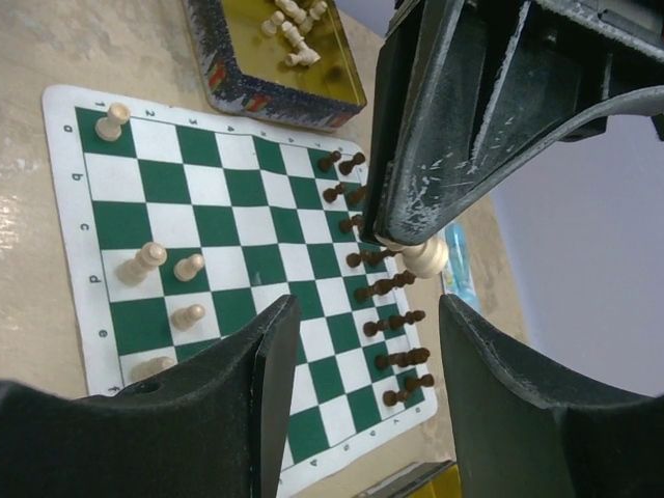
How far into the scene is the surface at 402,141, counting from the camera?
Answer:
133mm
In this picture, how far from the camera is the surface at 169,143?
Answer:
388mm
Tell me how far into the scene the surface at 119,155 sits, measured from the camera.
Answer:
356mm
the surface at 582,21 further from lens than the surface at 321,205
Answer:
no
